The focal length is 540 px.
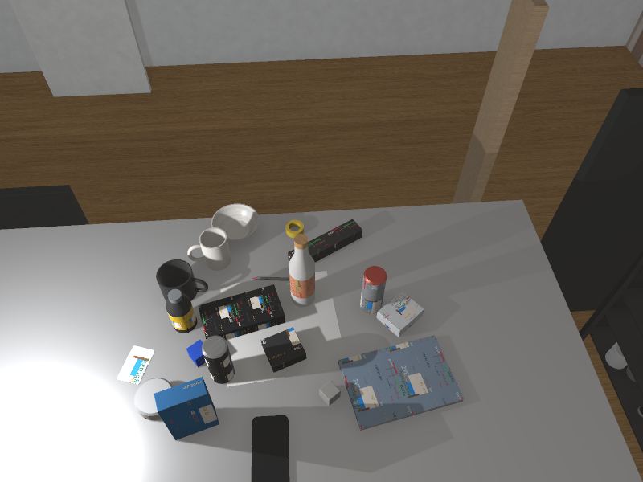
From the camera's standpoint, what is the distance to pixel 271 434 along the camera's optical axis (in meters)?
1.120

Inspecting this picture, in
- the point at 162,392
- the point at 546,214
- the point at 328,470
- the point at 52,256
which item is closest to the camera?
the point at 162,392

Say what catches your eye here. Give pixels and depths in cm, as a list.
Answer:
- box [242,313]: 126.6 cm
- book [399,381]: 118.9 cm
- bottle [181,312]: 120.5 cm

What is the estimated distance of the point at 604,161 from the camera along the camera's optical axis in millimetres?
1651

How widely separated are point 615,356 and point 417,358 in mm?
1387

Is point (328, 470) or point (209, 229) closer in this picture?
point (328, 470)

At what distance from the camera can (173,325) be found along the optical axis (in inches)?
50.03

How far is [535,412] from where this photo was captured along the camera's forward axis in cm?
116.1

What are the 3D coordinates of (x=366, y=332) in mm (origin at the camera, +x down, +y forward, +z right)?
(219, 1278, 108)

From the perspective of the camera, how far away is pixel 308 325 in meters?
1.288

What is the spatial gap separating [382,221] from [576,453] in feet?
2.366

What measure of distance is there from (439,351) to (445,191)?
5.728ft

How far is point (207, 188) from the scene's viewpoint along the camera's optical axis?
2.858 meters

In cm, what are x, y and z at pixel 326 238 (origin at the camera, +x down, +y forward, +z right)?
(-0.5, 140.9, 1.4)

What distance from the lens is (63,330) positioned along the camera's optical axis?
127.6cm

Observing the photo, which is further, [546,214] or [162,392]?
[546,214]

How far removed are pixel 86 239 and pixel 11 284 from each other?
0.208 m

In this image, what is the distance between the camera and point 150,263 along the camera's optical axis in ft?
4.587
